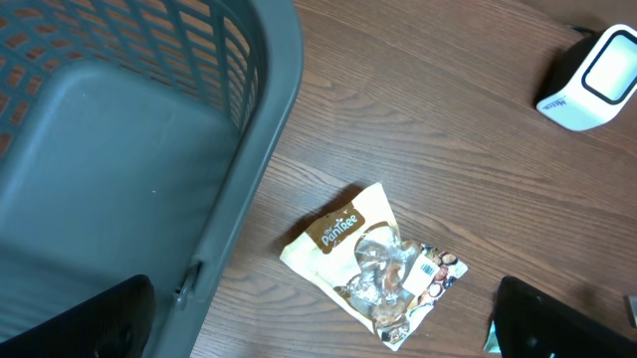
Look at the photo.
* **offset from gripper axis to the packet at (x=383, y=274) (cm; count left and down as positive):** (-8.2, 22.0)
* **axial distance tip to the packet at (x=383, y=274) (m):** 0.249
